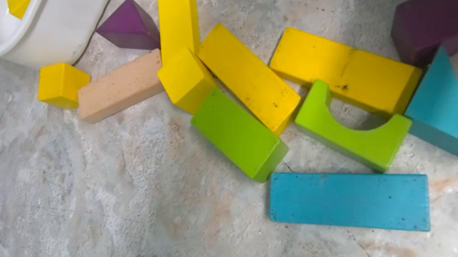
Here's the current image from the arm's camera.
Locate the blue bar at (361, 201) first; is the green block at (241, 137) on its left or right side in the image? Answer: Left.
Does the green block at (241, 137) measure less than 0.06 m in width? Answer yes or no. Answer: Yes.
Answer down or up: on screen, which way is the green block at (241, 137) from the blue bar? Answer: Up.
